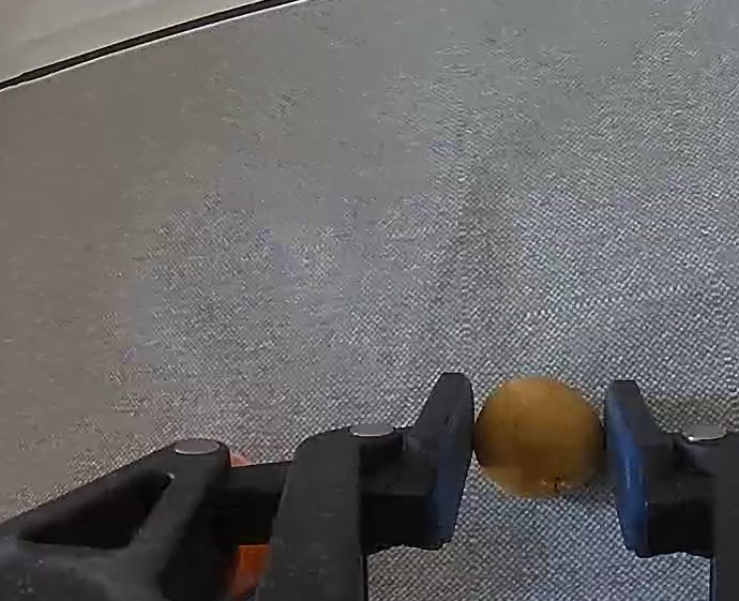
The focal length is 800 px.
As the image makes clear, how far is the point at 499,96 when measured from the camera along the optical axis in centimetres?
22.3

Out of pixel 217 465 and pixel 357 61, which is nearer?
pixel 217 465

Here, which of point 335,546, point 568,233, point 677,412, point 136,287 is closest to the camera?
point 335,546

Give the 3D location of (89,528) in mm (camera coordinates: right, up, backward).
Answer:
(-32, -26, -83)

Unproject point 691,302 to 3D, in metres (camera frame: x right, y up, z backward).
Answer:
(0.073, -0.001, -0.172)

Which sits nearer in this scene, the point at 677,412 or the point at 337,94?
the point at 677,412

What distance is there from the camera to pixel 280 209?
0.233 metres

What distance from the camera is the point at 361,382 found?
0.643 feet

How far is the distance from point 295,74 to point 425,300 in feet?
0.347

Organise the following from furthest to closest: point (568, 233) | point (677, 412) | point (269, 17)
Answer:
1. point (269, 17)
2. point (568, 233)
3. point (677, 412)

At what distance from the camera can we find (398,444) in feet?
0.348

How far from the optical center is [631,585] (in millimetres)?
148

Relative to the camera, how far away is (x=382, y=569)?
17.2 cm

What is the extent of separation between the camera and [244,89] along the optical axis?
269 mm

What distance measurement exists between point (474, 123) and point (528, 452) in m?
0.116

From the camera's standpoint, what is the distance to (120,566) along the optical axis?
71mm

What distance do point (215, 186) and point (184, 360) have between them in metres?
0.060

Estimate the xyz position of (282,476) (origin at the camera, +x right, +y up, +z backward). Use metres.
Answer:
(-0.011, -0.022, -0.098)

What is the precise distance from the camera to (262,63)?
27.2 cm

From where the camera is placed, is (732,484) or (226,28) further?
(226,28)

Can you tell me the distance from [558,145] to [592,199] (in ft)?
0.069

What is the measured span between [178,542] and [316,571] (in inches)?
0.60

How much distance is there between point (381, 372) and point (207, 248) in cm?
7.4
